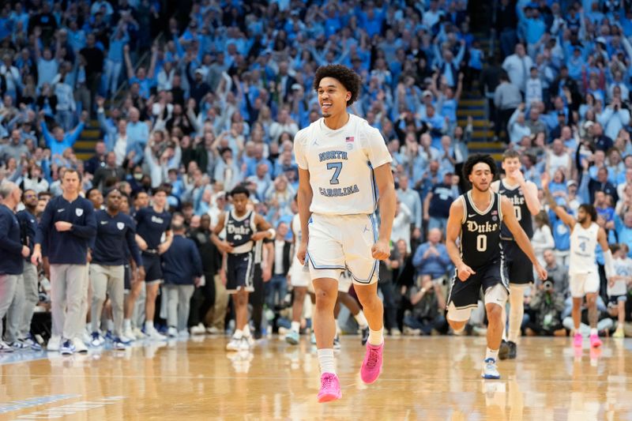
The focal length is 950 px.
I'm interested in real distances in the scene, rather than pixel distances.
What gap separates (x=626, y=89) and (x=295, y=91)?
7.57m

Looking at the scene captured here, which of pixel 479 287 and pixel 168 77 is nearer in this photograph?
pixel 479 287

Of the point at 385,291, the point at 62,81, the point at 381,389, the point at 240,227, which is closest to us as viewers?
the point at 381,389

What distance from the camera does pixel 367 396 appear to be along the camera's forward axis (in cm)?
752

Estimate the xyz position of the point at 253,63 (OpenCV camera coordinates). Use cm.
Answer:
(-155, -367, 2364)

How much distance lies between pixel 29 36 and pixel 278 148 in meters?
8.45

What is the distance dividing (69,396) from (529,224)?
6.03m

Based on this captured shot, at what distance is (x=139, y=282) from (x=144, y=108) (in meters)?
8.19

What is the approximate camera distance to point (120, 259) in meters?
13.4

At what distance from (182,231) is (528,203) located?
24.2ft

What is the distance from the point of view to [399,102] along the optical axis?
70.6ft

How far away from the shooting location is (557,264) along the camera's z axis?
1739 centimetres

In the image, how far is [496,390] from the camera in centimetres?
797

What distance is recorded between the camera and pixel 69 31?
81.7 feet

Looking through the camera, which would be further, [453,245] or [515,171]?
[515,171]

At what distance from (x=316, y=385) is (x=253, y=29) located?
696 inches

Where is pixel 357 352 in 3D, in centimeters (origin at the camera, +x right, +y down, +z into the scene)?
(55, 187, 1245)

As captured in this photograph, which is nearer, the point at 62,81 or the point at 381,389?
the point at 381,389

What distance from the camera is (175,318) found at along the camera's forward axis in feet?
54.2

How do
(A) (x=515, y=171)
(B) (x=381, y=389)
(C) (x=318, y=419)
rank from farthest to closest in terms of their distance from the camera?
(A) (x=515, y=171) → (B) (x=381, y=389) → (C) (x=318, y=419)

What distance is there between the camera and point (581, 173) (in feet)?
62.6

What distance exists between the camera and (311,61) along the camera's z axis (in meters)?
23.3

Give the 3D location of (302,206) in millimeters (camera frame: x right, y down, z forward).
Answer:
(-101, -31, 7320)
